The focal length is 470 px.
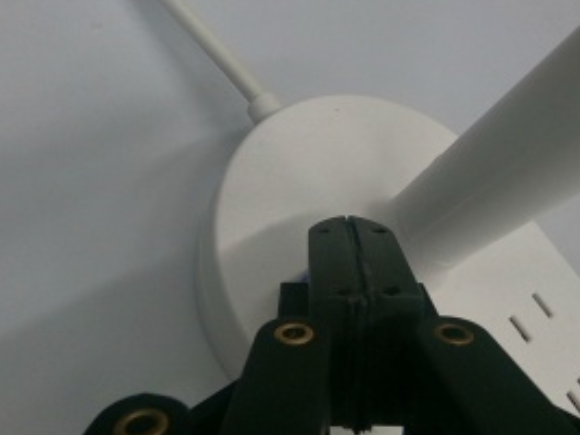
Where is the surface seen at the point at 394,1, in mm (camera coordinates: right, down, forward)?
(51, -106, 232)

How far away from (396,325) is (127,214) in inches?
3.54

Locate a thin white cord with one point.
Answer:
(200, 33)

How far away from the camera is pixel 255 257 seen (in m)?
0.11

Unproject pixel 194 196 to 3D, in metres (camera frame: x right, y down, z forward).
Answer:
(-0.029, -0.006, 0.146)

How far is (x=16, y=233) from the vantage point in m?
0.12

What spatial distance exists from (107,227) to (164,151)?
1.23 inches

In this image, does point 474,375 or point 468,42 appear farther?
point 468,42

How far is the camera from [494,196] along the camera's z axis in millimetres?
76

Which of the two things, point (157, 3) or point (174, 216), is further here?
point (157, 3)

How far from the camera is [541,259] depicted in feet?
0.47

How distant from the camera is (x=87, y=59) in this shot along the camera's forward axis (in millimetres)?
154

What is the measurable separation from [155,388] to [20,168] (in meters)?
0.07

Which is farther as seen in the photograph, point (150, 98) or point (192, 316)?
point (150, 98)

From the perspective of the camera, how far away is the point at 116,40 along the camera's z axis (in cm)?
16.1

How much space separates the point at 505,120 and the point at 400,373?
0.04 metres

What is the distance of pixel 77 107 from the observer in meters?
0.14

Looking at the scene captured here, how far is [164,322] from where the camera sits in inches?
4.98
